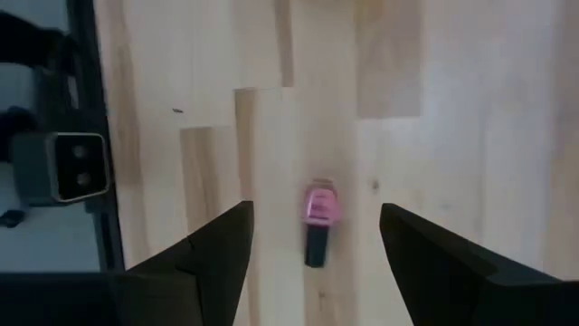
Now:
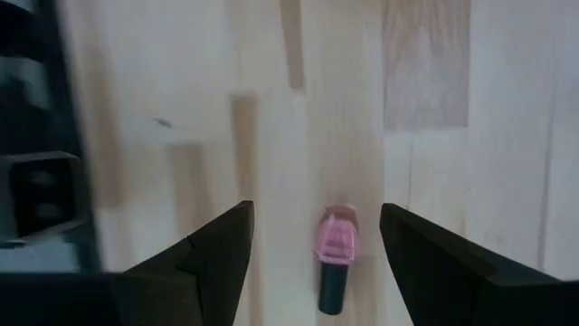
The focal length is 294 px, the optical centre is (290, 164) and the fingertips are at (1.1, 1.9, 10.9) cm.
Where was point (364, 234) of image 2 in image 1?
[342, 200]
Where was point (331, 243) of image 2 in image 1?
[315, 208]
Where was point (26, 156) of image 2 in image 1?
[68, 133]
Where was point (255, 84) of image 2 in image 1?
[254, 81]
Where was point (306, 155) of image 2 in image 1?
[294, 138]
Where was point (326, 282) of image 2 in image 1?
[310, 241]
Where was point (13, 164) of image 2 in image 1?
[57, 136]
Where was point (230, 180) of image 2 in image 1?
[232, 159]
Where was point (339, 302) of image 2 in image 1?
[322, 256]
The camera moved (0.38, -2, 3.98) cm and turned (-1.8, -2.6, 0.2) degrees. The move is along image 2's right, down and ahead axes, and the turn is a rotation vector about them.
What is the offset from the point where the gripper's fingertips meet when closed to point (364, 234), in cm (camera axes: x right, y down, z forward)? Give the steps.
Match in image 1: (342, 200)
Lens distortion: small
Corrected for the turn = (342, 200) rotated by (1.8, 2.6, -0.2) degrees = (356, 191)
Parallax in y = 191 - 234 = -43 px
Pixels from centre = 191 - 164 = 27 px
Depth = (focal length * move down - pixels from centre * move ahead) / parallax = (294 * (-2) - 27 * 3.98) / (-43) = (-588 - 107.46) / (-43) = -695.46 / (-43) = 16.2 cm
Right of the camera = (x - centre x) * depth / focal length = (364 - 290) * 16.2 / 294 = 4.1 cm
Down from the camera = (y - centre y) * depth / focal length = (234 - 164) * 16.2 / 294 = 3.9 cm
Offset = (right, down, depth) - fingertips = (4.1, 3.9, 16.2) - (1.1, 1.9, 10.9) = (3.0, 2.0, 5.3) cm
Between the fingers? no
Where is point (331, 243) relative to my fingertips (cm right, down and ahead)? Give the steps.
Match in image 1: (315, 208)
Lens distortion: small
Corrected for the turn = (315, 208) rotated by (1.8, 2.6, -0.2) degrees = (329, 199)
Parallax in y = 199 - 243 = -44 px
Pixels from centre = 199 - 164 = 35 px
Depth = (focal length * move down - pixels from centre * move ahead) / parallax = (294 * (-2) - 35 * 3.98) / (-44) = (-588 - 139.3) / (-44) = -727.3 / (-44) = 16.5 cm
Right of the camera = (x - centre x) * depth / focal length = (331 - 290) * 16.5 / 294 = 2.3 cm
Down from the camera = (y - centre y) * depth / focal length = (243 - 164) * 16.5 / 294 = 4.4 cm
Offset = (right, down, depth) - fingertips = (2.3, 4.4, 16.5) - (1.1, 1.9, 10.9) = (1.2, 2.5, 5.6) cm
Between the fingers? no
